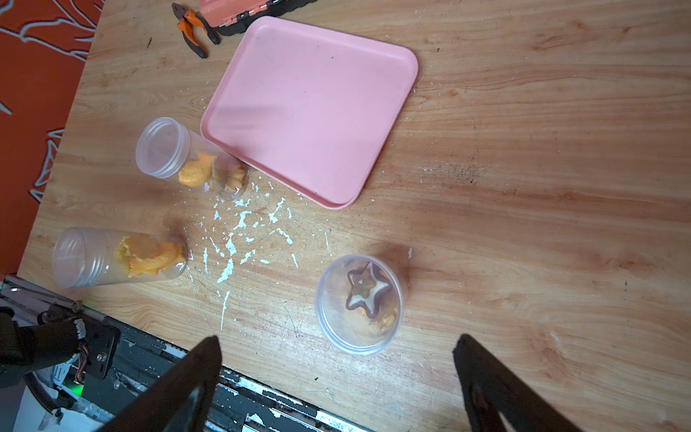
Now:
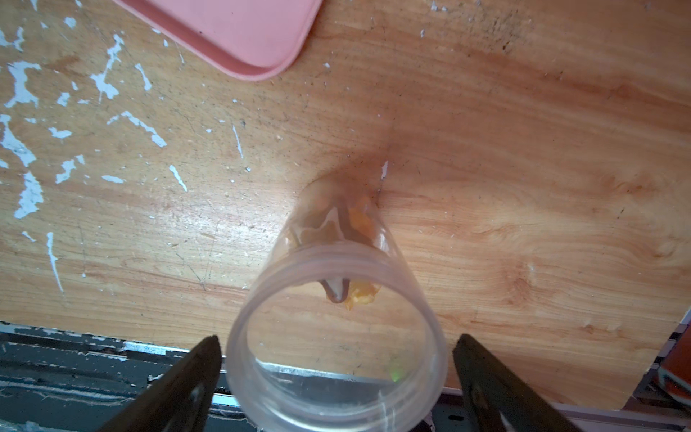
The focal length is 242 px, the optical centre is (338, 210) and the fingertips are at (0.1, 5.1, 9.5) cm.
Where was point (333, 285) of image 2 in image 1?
[368, 302]
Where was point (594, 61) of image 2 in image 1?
[536, 182]
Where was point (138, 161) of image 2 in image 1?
[278, 252]
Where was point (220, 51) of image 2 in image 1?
[322, 199]
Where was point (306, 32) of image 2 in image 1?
[362, 186]
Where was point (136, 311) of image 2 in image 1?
[254, 349]
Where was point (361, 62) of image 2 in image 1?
[390, 197]
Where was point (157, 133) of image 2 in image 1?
[289, 237]
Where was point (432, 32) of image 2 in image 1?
[426, 180]
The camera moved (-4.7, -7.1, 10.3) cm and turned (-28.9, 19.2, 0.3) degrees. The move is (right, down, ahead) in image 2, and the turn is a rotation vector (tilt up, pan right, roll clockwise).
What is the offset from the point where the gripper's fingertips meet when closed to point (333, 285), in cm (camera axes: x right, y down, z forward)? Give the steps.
In image 1: (368, 302)
Lens distortion: small
Without the rotation = (368, 302) rotated by (28.9, -19.2, -0.3) degrees = (285, 175)
Shift in y = 175 - 285 = -110 px
Pixels from centre = 175 - 210 = -35 px
Depth = (focal length * move down - pixels from centre * move ahead) / shift = (242 * (-7.1) - (-35) * 10.3) / (-110) = (-1718.2 - (-360.5)) / (-110) = -1357.7 / (-110) = 12.3 cm
Right of the camera: about -0.2 cm
Down from the camera: about 3.6 cm
Offset = (right, down, depth) - fingertips = (-0.2, 3.6, 12.3) - (0.1, 5.1, 9.5) = (-0.3, -1.5, 2.8) cm
Would the fingertips close on that exact spot? no
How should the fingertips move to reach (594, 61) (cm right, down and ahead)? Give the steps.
In image 1: (536, 182)
Lens distortion: small
Without the rotation = (536, 182) rotated by (28.9, -19.2, -0.3) degrees = (448, 57)
Shift in x = 448 - 594 = -146 px
Pixels from centre = 448 - 338 = 110 px
Depth = (focal length * move right - pixels from centre * move ahead) / shift = (242 * (-4.7) - 110 * 10.3) / (-146) = (-1137.4 - 1133) / (-146) = -2270.4 / (-146) = 15.6 cm
Right of the camera: about 16.6 cm
Down from the camera: about -9.0 cm
Offset = (right, down, depth) - fingertips = (16.6, -9.0, 15.6) - (0.1, 5.1, 9.5) = (16.5, -14.1, 6.1) cm
Would the fingertips close on that exact spot? no
